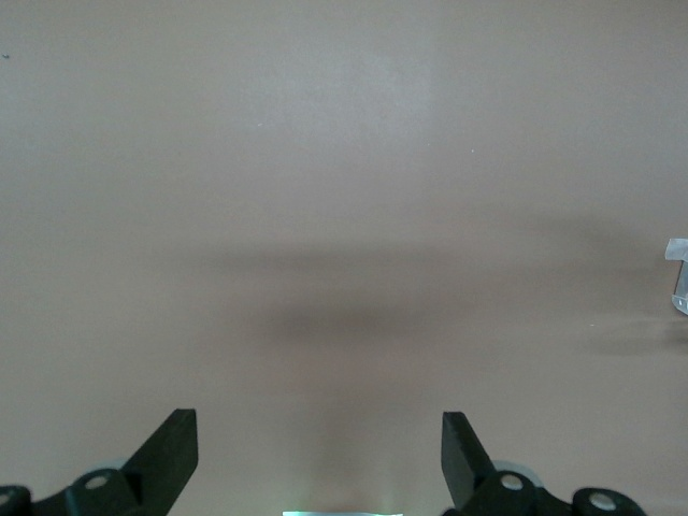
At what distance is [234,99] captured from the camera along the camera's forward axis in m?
0.52

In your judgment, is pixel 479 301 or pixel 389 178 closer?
pixel 389 178

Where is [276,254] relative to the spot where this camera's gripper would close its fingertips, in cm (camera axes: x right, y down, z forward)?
(-8.5, -7.4, 40.3)

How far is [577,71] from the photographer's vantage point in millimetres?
519

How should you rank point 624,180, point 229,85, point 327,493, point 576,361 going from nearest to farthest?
point 229,85, point 624,180, point 576,361, point 327,493

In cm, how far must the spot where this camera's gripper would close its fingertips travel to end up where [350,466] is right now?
54.4

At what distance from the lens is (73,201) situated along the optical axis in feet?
1.79

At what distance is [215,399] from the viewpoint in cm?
61.5

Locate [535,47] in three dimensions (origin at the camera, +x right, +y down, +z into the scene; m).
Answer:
(0.234, -0.267, 0.512)

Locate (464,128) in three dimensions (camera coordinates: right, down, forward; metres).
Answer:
(0.151, -0.172, 0.533)

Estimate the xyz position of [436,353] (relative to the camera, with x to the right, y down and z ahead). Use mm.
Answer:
(130, 131, 603)

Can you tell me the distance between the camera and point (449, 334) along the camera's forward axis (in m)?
0.60

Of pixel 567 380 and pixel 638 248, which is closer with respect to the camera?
pixel 638 248

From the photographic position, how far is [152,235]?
0.56m

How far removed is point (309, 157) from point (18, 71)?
37.0 centimetres

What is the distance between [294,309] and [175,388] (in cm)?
21.6

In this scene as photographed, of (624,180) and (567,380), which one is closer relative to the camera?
(624,180)

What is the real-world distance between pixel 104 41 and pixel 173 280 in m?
0.31

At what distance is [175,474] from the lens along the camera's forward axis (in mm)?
134

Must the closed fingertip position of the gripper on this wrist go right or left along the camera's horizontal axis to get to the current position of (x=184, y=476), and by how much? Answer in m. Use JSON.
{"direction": "left", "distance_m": 0.045}

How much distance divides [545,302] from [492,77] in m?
0.31

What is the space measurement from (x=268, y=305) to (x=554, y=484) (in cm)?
53.4

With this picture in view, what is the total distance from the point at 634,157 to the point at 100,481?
653mm

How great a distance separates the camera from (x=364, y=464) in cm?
64.4

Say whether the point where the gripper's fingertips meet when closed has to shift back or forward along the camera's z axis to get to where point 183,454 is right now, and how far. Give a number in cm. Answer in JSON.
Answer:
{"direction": "back", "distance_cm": 2.4}

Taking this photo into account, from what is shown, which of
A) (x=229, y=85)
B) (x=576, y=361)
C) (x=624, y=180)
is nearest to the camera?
(x=229, y=85)

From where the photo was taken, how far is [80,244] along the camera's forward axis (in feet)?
1.84
